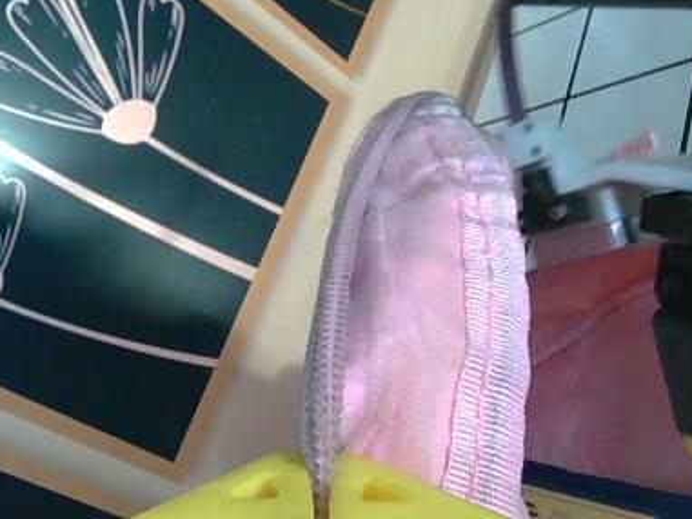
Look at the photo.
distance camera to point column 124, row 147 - 48.1 cm
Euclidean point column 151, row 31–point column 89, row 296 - 19.4 cm
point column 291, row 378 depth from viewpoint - 54.2 cm
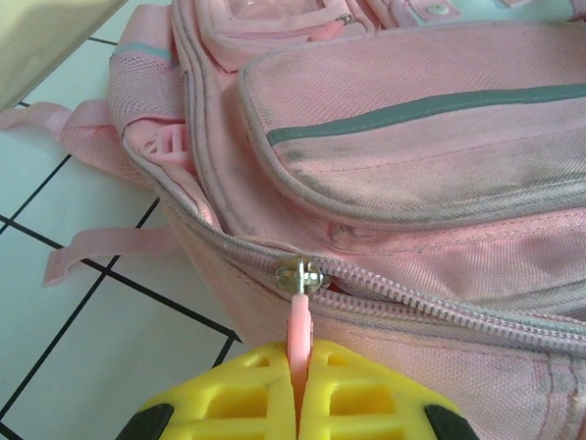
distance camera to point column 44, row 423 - 20.7 cm
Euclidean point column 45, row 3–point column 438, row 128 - 41.7 cm
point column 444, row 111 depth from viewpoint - 18.0 cm
